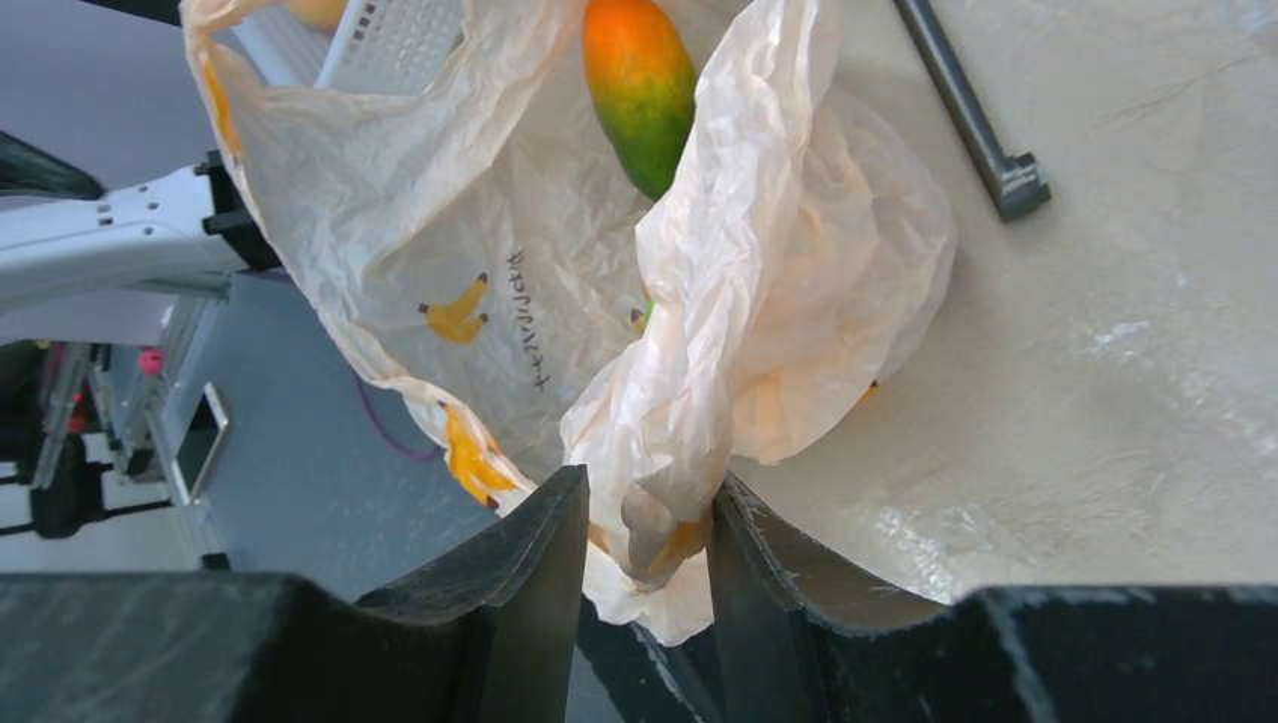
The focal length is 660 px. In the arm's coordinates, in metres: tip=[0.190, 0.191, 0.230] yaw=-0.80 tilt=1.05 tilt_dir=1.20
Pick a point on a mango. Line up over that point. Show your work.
Mango: pixel (641, 74)
Spot straight below the gripper: (905, 458)
Offset right in the image ≈ -0.098 m
Offset up in the image ≈ 0.192 m
Image right, in the arm's axes = (cos(yaw), sin(yaw)) = (cos(-0.80), sin(-0.80)) = (0.697, -0.717)
Image up, in the arm's axes = (-sin(yaw), cos(yaw)) = (0.717, 0.697)
Move = offset right × image right + offset up × image up = -0.098 × (0.697, -0.717) + 0.192 × (0.717, 0.697) = (0.069, 0.204) m
Goal = tip + move = (0.190, 0.191) + (0.069, 0.204) = (0.259, 0.395) m
Length of the move = √(0.069² + 0.204²) = 0.215 m
Lined up already (within 0.02 m)? 0.215 ≥ 0.02, so no
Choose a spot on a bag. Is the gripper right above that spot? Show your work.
Bag: pixel (472, 241)
Spot straight below the gripper: (905, 458)
Offset right in the image ≈ -0.171 m
Offset up in the image ≈ 0.109 m
Image right, in the arm's axes = (cos(yaw), sin(yaw)) = (cos(-0.80), sin(-0.80)) = (0.697, -0.717)
Image up, in the arm's axes = (-sin(yaw), cos(yaw)) = (0.717, 0.697)
Move = offset right × image right + offset up × image up = -0.171 × (0.697, -0.717) + 0.109 × (0.717, 0.697) = (-0.041, 0.199) m
Goal = tip + move = (0.190, 0.191) + (-0.041, 0.199) = (0.149, 0.390) m
Length of the move = √((-0.041)² + 0.199²) = 0.203 m
Lined up (within 0.02 m)? 0.203 ≥ 0.02, so no
